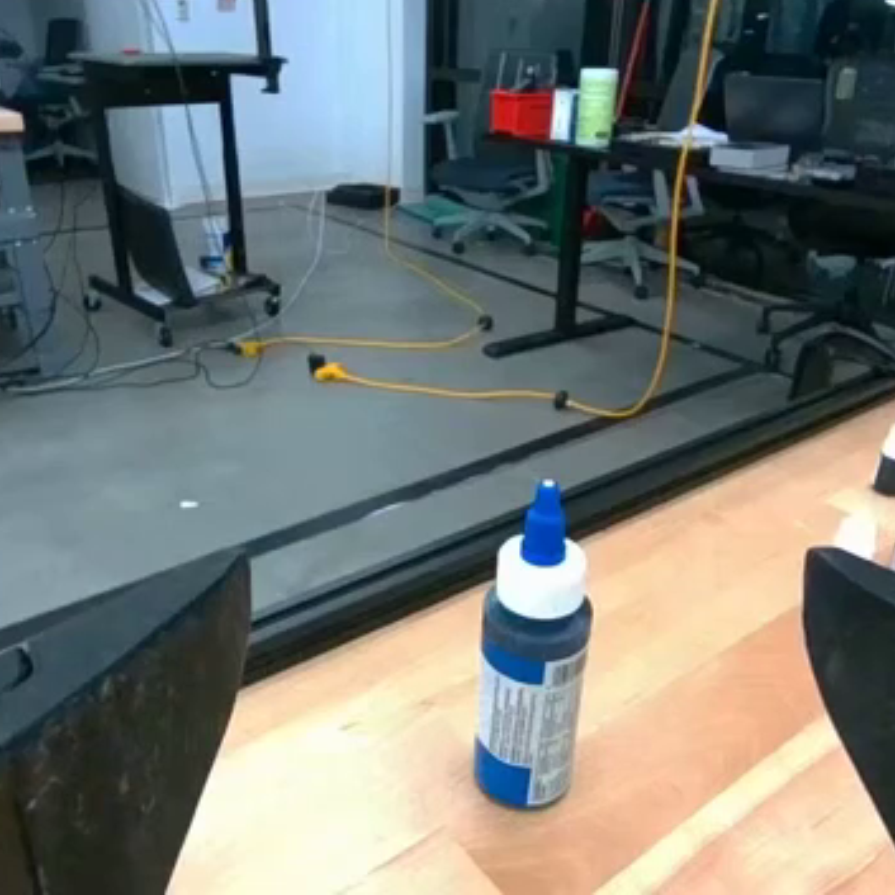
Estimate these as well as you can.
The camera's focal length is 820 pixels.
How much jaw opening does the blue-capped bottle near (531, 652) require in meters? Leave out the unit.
0.032
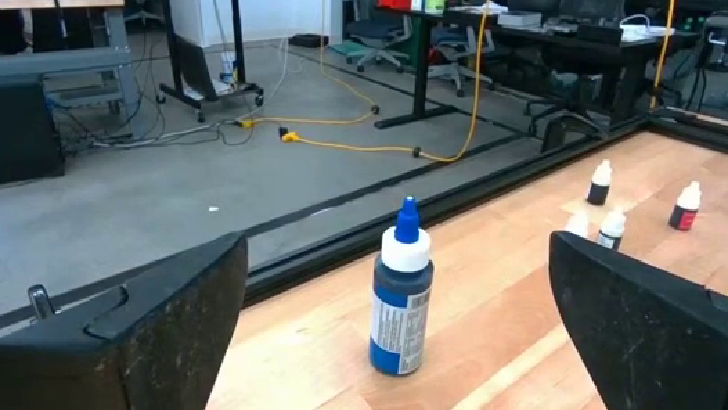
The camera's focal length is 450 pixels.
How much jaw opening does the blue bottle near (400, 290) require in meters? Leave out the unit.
0.033
